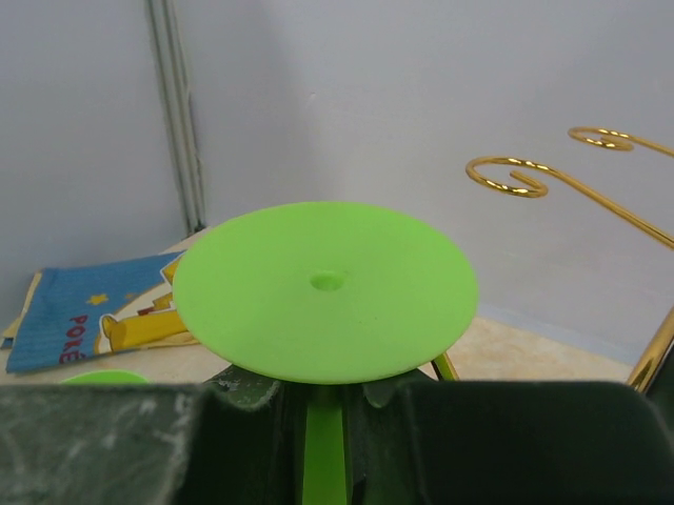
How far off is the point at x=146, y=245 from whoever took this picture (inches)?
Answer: 29.3 in
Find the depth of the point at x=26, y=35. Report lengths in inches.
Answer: 20.1 in
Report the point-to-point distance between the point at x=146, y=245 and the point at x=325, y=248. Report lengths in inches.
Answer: 28.2 in
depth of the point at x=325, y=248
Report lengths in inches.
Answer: 4.5 in
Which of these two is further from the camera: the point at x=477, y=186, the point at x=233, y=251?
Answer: the point at x=477, y=186
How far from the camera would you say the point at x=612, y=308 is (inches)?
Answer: 20.0 in
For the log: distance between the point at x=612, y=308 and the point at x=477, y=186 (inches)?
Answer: 8.9 in
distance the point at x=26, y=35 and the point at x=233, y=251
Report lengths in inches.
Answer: 23.7 in
